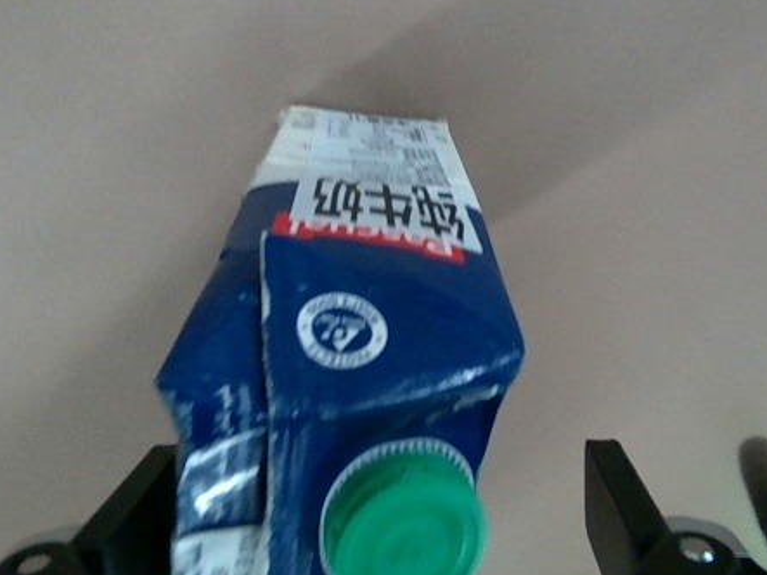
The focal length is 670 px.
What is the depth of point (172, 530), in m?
0.133
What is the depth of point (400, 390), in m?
0.127
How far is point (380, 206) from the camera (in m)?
0.186
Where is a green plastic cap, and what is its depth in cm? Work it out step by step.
Location: (402, 530)
Edge pixels: (322, 536), (485, 536)
Apparent size = 485 - 322 = 163 px
True size ≈ 3.1 cm
Distance from the camera = focal length · true size / apparent size = 670 · 3.1 / 163 = 12.7 cm
